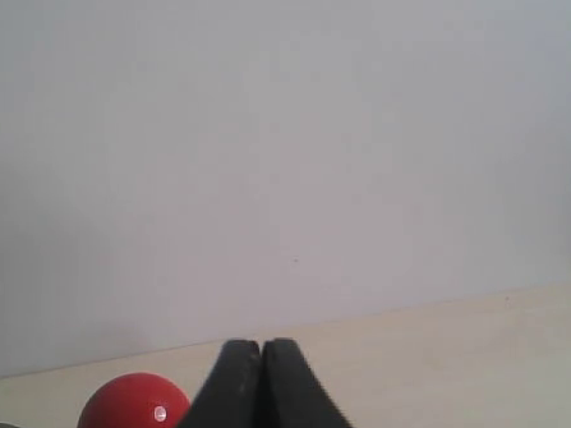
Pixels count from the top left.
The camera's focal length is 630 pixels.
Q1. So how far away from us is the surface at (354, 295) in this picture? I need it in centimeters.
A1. 70.4

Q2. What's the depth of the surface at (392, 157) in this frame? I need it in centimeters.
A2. 65.4

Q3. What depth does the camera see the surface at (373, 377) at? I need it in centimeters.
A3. 59.2

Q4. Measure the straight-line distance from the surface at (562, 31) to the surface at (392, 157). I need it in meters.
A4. 0.201

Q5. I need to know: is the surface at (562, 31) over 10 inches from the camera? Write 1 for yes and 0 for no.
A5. 1

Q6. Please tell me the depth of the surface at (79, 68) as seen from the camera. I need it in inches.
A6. 22.9

